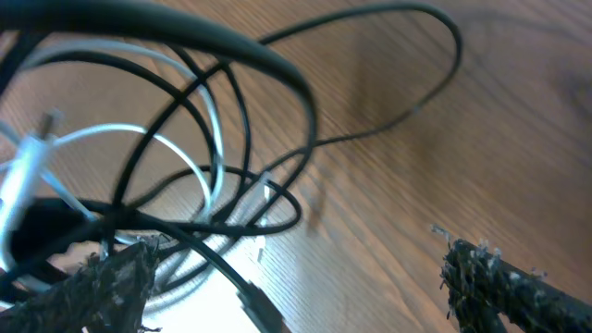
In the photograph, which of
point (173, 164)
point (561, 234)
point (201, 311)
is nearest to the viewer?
point (561, 234)

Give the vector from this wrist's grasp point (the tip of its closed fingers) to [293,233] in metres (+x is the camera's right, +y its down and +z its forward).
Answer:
(0.001, 0.033, 0.202)

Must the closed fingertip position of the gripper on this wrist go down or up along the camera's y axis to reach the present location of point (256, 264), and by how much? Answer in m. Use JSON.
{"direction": "down", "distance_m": 0.064}

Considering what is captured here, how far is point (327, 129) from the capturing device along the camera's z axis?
0.305 metres

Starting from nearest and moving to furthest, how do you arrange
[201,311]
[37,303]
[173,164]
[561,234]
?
[37,303] < [561,234] < [201,311] < [173,164]

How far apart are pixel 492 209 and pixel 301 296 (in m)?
0.191

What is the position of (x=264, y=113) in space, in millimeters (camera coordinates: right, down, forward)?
(-31, -55, 322)

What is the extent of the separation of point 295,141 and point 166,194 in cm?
15.6

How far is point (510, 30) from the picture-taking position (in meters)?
0.283

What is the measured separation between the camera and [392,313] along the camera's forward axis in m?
0.267

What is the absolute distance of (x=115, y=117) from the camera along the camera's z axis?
0.362 meters

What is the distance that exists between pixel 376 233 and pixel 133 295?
0.756 ft

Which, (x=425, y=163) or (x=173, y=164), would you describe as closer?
(x=425, y=163)

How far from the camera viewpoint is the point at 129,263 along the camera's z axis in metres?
0.087

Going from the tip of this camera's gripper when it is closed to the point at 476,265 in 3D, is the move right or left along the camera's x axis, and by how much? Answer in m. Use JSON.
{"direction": "right", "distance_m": 0.048}

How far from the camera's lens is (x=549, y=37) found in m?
0.275

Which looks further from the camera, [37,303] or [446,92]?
[446,92]

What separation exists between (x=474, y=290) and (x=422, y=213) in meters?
0.212

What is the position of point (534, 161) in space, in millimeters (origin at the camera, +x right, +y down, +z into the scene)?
(213, -3, 262)

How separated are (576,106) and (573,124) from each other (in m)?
0.016

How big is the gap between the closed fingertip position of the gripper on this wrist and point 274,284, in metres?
0.215

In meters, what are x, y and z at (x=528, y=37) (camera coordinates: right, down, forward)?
(0.221, -0.120, 0.279)

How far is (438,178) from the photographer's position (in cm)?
27.7

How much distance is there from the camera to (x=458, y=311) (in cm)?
8.4

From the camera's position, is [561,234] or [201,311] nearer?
[561,234]

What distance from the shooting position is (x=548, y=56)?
273mm

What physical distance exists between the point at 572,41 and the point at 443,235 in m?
0.212
